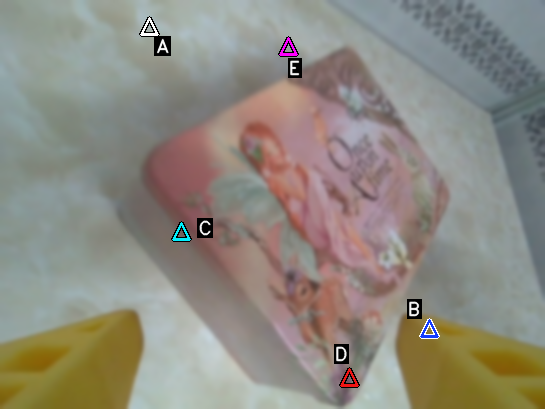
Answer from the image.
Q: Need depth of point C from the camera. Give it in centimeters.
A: 17.7 cm.
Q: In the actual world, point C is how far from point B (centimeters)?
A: 12.9 cm.
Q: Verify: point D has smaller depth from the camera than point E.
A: Yes.
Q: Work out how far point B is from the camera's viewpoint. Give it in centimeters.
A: 8.0 cm.
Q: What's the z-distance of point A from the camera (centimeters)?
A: 29.5 cm.
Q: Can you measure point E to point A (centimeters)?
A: 17.0 cm.
